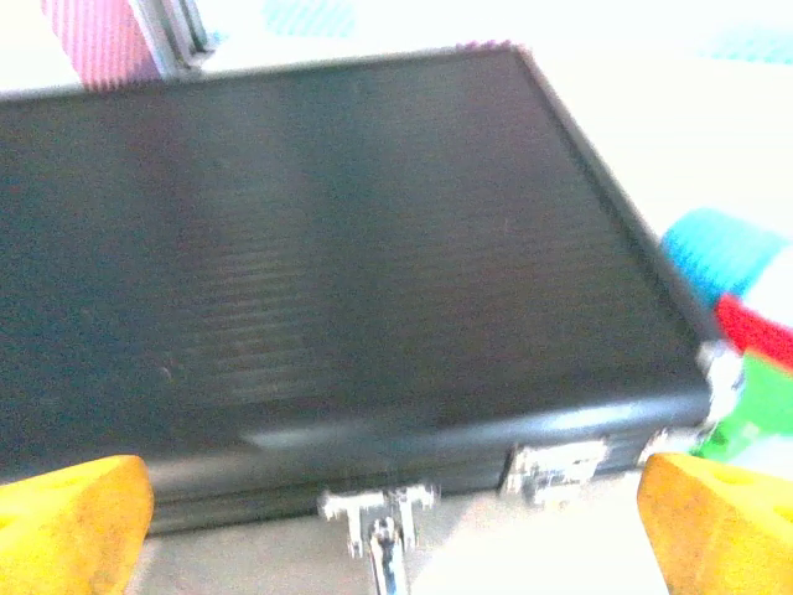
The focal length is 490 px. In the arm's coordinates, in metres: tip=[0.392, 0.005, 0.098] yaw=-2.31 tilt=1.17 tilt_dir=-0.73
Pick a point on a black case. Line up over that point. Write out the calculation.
Black case: pixel (322, 248)
Going straight down, the gripper lands at: (397, 558)
Gap right in the picture ≈ -0.023 m
Gap up in the picture ≈ 0.085 m
Picture right, in the arm's axes = (cos(yaw), sin(yaw)) = (cos(-2.31), sin(-2.31)) = (-0.674, -0.739)
Picture up, in the arm's axes = (-sin(yaw), cos(yaw)) = (0.739, -0.674)
Move = gap right × picture right + gap up × picture up = -0.023 × (-0.674, -0.739) + 0.085 × (0.739, -0.674) = (0.078, -0.040) m
New position = tip + move = (0.392, 0.005) + (0.078, -0.040) = (0.470, -0.035) m
Length of the move = √(0.078² + (-0.040)²) = 0.088 m
Lined up before moving (within 0.02 m)? 0.088 ≥ 0.02, so no
